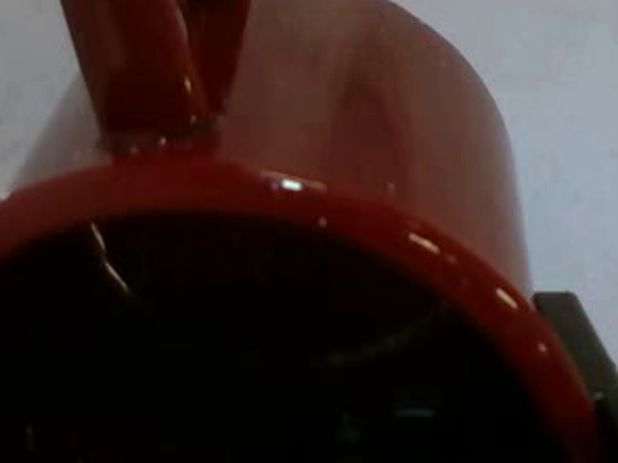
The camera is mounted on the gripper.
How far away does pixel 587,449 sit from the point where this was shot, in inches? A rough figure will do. About 5 in from the camera.
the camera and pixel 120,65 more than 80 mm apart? yes
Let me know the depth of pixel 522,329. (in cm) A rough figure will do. 13 cm or so.
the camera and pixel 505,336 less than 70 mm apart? no
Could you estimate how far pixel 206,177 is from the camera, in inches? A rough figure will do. Its depth is about 5 in.
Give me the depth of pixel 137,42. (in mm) The depth is 132 mm.
